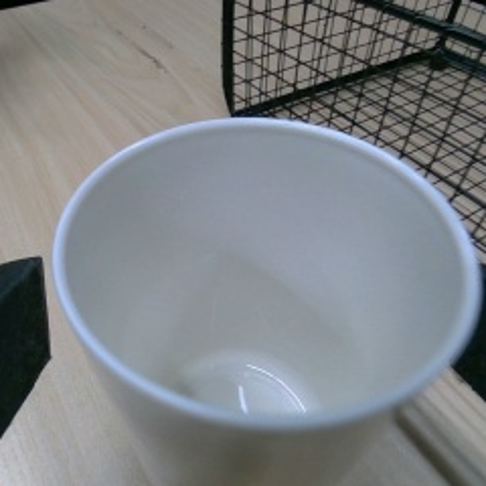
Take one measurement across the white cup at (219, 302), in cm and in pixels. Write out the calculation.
Actual span ≈ 6.3 cm
Opposite edges: (61, 302), (480, 302)
Span in the image = 480 - 61 = 419 px
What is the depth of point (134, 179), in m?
0.10
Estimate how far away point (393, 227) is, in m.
0.10
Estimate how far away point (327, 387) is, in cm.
14.1
